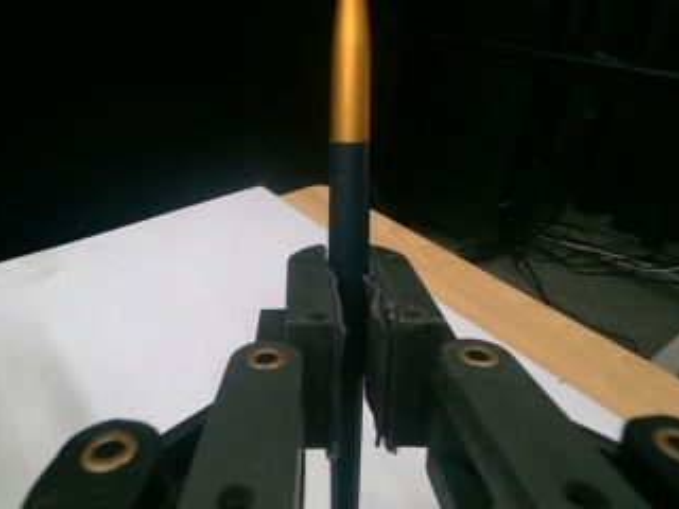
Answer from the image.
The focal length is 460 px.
**Question:** What distance is the spot at (x=601, y=153) from the camera at? (Unit: feet) Tell me briefly.
**Answer:** Looks like 6.1 feet.

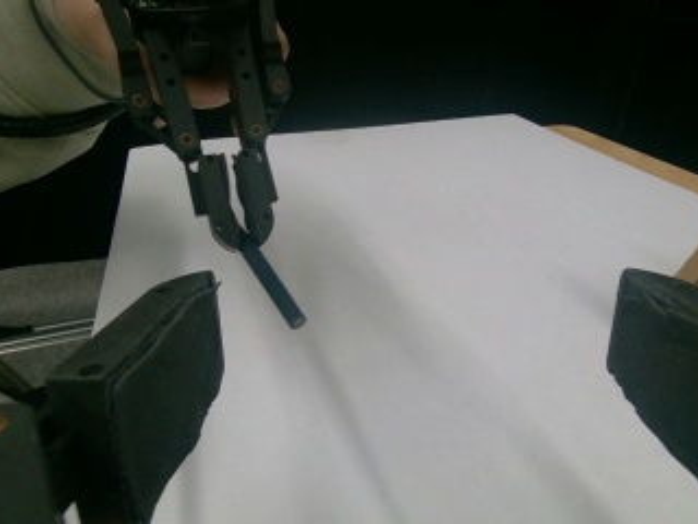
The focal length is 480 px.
**Question:** What distance is the matt dark pen located at (x=269, y=280) from the camera at? (Unit: feet) Tell me briefly.
**Answer:** Looks like 0.6 feet.

